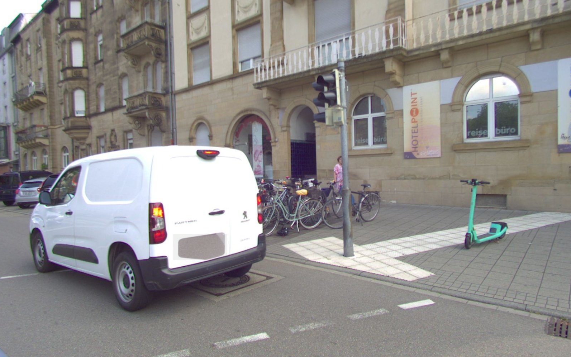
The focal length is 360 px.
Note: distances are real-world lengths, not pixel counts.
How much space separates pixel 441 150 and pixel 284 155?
6062 mm

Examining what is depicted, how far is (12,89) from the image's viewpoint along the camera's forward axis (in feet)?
135

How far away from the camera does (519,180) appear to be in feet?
30.8

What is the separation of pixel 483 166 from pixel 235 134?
34.8 feet

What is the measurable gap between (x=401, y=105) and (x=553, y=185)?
4.47 metres

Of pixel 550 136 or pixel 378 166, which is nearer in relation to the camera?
pixel 550 136

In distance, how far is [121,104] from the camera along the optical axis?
2366 cm

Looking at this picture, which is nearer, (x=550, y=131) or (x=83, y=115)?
(x=550, y=131)

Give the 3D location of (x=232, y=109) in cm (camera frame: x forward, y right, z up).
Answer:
(1630, -241, 305)

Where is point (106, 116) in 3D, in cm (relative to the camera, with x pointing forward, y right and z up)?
(2476, -1253, 420)

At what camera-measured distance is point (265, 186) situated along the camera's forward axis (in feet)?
13.5

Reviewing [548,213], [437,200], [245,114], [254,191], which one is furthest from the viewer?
[245,114]

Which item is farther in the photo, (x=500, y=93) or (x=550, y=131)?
(x=500, y=93)

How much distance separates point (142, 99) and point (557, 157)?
18623mm

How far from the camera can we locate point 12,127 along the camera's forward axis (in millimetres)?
41207

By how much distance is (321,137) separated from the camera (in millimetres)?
13277

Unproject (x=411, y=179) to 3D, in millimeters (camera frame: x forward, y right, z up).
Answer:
(11209, 3926, -35)

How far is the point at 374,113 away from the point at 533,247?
6.99 metres

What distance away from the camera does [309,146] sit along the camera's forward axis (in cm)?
1549

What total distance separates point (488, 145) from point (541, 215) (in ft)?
7.06

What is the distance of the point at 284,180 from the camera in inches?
176

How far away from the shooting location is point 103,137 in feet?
82.7

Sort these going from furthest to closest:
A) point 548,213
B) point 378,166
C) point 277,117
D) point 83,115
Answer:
point 83,115 → point 277,117 → point 378,166 → point 548,213
